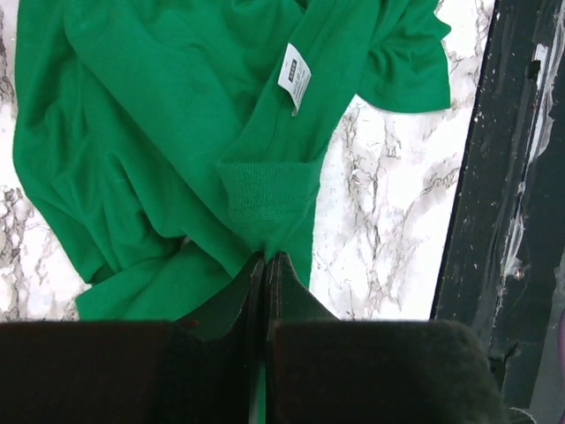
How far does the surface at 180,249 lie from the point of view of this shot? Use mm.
247 mm
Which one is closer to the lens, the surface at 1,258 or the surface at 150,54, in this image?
the surface at 150,54
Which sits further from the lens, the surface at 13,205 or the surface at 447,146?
the surface at 447,146
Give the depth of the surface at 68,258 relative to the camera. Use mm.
237 mm
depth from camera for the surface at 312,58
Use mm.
226 mm
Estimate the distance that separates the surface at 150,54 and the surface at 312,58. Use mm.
101 mm
